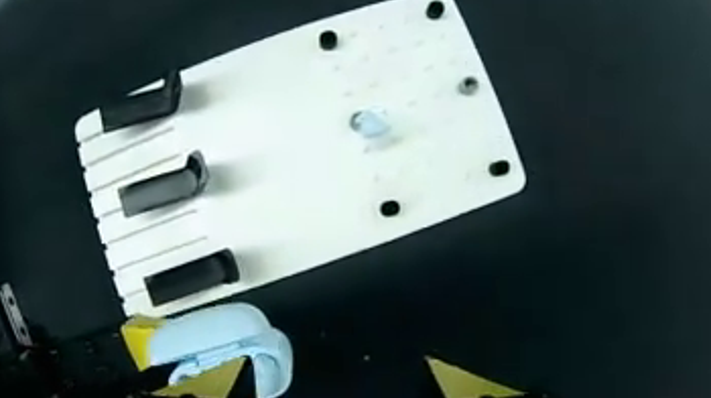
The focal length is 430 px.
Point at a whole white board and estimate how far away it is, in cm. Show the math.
Position in the image: (311, 159)
Edge pixels: (255, 41), (331, 260)
Size in the image = √((331 - 255)² + (260 - 41)²) = 232 px
Physical size ≈ 16.0 cm
Distance = focal length × physical size / size in the image = 430 × 16.0 / 232 = 29.7 cm
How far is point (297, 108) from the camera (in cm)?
28.0
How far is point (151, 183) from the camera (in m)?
0.25
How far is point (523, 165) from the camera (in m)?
0.29
